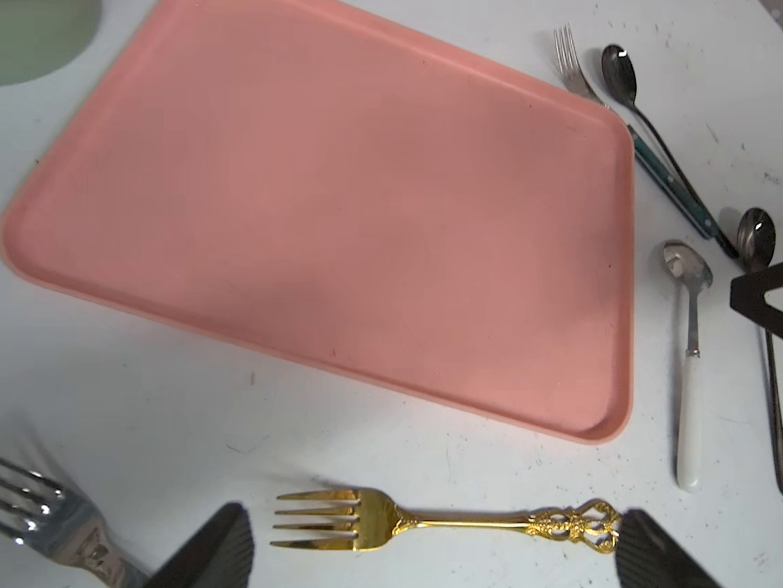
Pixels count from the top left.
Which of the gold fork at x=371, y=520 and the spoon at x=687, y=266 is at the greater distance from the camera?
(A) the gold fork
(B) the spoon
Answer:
(B) the spoon
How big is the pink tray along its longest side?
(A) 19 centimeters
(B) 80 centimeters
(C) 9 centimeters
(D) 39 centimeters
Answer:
(D) 39 centimeters
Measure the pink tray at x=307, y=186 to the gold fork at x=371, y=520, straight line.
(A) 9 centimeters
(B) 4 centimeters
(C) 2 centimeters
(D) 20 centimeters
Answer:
(D) 20 centimeters
